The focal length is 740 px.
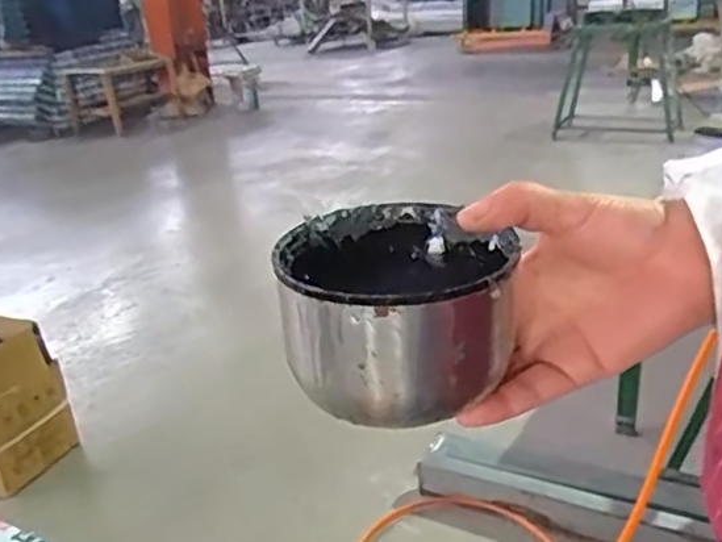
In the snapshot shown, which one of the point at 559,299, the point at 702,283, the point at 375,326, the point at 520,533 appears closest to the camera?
the point at 375,326

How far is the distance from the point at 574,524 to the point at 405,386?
61.72 inches

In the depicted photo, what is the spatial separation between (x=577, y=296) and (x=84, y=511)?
2030 millimetres

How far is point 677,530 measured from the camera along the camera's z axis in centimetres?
155.7

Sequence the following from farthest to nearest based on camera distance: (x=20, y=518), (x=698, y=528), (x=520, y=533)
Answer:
(x=20, y=518) > (x=520, y=533) > (x=698, y=528)

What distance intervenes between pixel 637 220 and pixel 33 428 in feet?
7.242

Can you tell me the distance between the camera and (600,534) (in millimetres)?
1668

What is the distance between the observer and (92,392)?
8.796 ft

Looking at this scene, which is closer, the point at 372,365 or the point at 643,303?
the point at 372,365

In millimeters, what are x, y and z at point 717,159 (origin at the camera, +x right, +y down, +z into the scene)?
(158, -49, 327)

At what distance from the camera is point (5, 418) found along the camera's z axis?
6.931 feet

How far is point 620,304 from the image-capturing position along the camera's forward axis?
32.9 cm

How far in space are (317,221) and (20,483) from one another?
216.7 centimetres

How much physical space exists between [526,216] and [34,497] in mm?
2173

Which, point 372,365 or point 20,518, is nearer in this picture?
point 372,365

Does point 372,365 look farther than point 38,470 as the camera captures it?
No

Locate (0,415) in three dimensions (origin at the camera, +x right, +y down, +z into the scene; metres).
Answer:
(-1.007, 0.403, 2.093)

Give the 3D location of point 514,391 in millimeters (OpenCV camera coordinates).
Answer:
(67, 52, 323)

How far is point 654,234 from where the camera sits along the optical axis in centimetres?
32.1

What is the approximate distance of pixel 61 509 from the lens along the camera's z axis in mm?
2073

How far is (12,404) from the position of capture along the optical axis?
2.126 metres

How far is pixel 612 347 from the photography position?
329 mm
